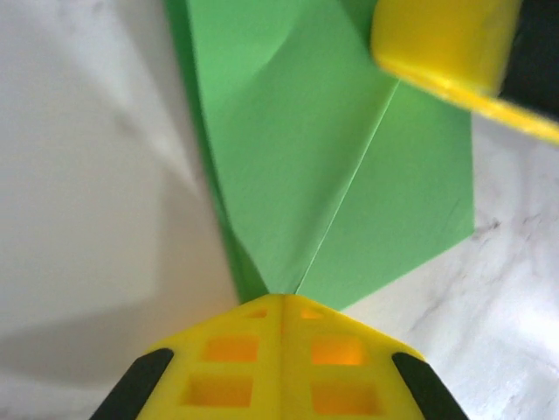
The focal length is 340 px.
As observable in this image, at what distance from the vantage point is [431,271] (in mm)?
123

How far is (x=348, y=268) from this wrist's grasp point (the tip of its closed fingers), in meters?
0.024

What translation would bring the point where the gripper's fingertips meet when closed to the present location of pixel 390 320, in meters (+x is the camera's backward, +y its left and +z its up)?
(-0.022, -0.038, -0.009)

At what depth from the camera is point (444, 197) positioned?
119mm

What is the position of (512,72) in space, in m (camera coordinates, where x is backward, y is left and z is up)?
(-0.062, -0.043, 0.025)

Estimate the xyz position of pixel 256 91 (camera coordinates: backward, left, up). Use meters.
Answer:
(-0.078, 0.005, 0.027)

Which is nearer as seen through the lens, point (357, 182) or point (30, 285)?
point (30, 285)

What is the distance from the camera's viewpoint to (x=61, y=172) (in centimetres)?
6.3

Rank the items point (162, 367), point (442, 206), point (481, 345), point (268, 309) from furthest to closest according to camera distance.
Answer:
point (481, 345) → point (442, 206) → point (268, 309) → point (162, 367)

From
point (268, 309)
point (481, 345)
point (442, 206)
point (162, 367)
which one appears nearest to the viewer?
point (162, 367)

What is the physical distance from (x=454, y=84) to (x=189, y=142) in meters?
0.057

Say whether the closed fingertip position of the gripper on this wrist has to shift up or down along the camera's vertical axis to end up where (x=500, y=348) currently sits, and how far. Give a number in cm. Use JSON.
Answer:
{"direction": "down", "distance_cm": 3.7}

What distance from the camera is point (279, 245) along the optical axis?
8.8 centimetres

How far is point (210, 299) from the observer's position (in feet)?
0.269

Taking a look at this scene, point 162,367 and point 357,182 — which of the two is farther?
point 357,182

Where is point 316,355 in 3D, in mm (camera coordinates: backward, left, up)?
(-72, -8, -31)

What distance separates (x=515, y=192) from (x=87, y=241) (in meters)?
0.158

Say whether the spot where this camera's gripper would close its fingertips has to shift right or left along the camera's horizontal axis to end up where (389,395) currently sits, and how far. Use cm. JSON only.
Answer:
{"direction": "right", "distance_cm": 1.6}

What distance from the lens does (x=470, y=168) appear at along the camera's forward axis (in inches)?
4.89

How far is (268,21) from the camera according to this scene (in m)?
0.076

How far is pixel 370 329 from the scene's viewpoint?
0.241 feet

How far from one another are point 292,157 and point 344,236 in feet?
0.097

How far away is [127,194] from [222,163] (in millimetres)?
21

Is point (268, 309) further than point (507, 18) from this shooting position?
Yes

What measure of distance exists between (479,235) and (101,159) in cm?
13.5

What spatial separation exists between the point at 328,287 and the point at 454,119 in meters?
0.071

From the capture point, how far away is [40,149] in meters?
0.060
